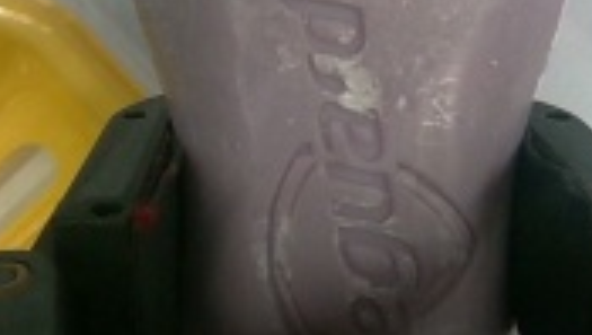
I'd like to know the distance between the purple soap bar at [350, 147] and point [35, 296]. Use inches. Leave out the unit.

1.3

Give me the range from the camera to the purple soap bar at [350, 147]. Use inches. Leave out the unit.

2.8

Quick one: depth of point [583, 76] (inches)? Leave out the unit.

5.9

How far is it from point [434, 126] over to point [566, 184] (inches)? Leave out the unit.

0.6

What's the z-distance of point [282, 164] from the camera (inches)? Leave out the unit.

2.8

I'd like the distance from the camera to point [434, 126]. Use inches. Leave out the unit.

2.8

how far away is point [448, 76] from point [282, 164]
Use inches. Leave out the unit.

0.7

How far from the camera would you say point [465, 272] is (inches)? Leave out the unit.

2.9

